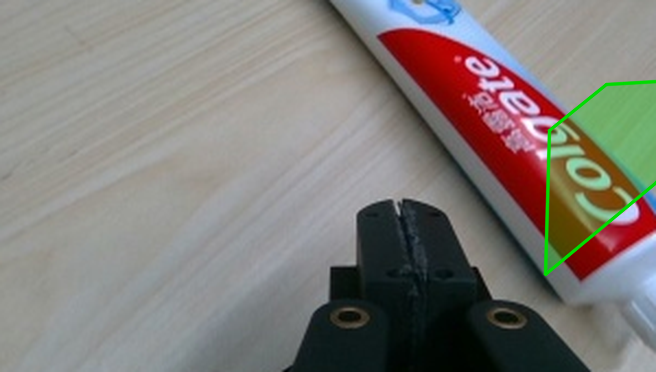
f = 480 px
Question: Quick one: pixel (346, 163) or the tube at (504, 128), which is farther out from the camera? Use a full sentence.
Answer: Between the tube at (504, 128) and pixel (346, 163), the more distant from the lens is pixel (346, 163).

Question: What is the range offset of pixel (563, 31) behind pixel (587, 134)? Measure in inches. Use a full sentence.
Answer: Depth-wise, pixel (563, 31) exceeds pixel (587, 134) by 2.8 in.

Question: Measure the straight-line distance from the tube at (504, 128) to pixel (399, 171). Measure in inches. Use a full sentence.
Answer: Between the tube at (504, 128) and pixel (399, 171), the distance is 1.6 in.

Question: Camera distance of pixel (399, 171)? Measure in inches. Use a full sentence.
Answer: The distance between the lens and pixel (399, 171) is 6.6 in.

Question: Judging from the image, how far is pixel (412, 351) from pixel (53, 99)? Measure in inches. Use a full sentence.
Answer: The distance of pixel (412, 351) from pixel (53, 99) is about 6.4 in.

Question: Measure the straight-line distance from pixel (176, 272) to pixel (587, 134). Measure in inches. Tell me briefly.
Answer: Straight-line distance, pixel (176, 272) to pixel (587, 134): 5.2 in.

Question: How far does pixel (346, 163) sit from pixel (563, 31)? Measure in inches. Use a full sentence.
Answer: From pixel (563, 31) to pixel (346, 163) it is 5.0 in.

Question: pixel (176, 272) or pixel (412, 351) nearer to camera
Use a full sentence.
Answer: Of pixel (176, 272) and pixel (412, 351), the lower depth value goes to pixel (412, 351).

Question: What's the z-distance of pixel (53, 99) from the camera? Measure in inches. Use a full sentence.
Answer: The estimated depth of pixel (53, 99) from the camera is 7.0 in.

